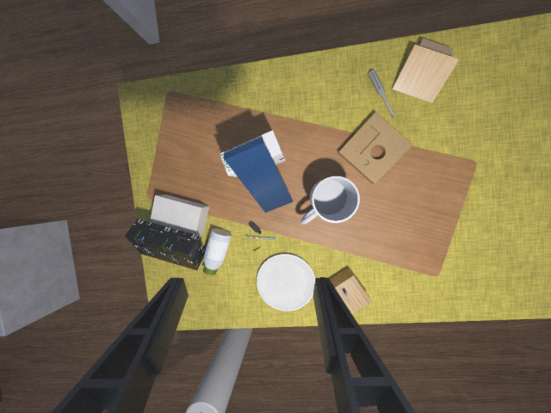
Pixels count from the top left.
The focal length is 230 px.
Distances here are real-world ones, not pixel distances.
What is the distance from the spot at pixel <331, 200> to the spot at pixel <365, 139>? 14.1 cm
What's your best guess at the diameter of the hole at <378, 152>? 2.9 cm
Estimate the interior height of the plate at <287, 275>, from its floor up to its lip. 0.8 cm
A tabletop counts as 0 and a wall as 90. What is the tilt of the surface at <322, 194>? 0 deg
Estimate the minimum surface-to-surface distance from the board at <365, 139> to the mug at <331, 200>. 4.1 cm
